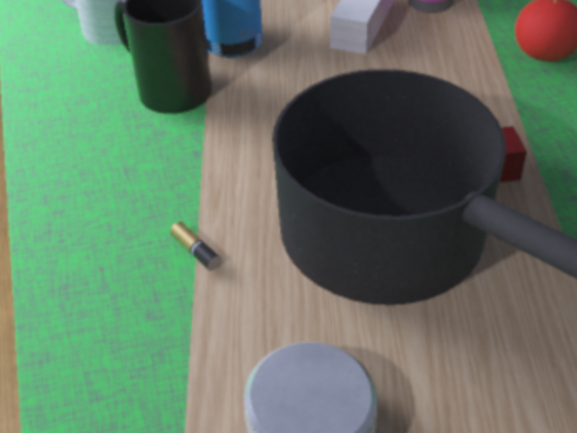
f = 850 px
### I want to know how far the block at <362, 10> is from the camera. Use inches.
About 33.8 inches

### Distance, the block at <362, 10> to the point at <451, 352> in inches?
About 15.3 inches

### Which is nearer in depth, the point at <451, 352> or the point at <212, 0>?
The point at <451, 352>

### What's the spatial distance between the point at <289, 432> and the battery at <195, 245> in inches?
About 7.5 inches

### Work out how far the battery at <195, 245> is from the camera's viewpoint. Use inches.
About 26.6 inches

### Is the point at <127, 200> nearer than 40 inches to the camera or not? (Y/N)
Y

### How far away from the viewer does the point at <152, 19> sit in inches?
About 31.9 inches

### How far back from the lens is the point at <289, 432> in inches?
About 21.1 inches

